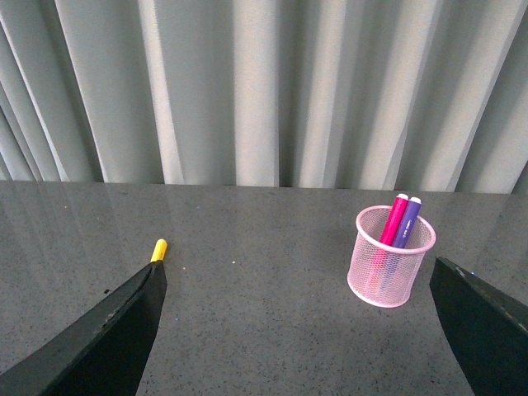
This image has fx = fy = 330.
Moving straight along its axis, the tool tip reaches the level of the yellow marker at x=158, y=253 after 29 cm.
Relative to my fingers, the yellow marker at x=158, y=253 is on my left.
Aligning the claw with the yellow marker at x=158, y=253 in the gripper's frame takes 16 cm left and 23 cm down.
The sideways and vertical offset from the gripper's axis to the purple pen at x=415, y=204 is 16 cm right and 11 cm down.
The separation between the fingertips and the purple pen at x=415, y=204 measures 30 cm.
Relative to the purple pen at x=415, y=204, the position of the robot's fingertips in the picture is lower.
